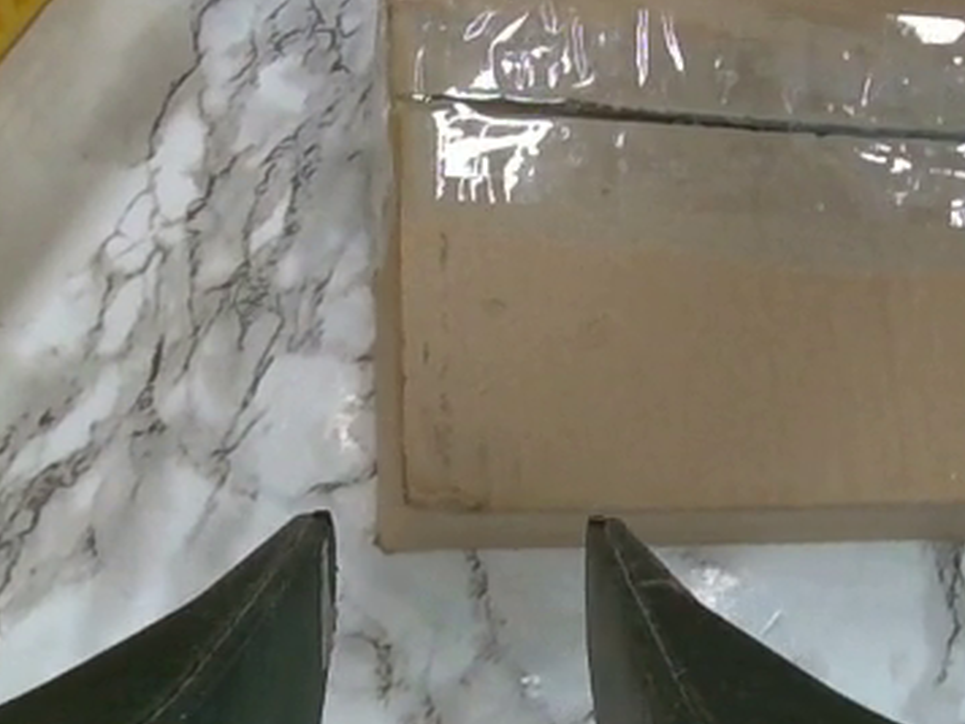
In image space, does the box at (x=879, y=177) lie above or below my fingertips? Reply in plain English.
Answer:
The box at (x=879, y=177) appears above the fingertips in the image.
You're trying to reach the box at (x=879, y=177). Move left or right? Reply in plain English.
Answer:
I'm going with right.
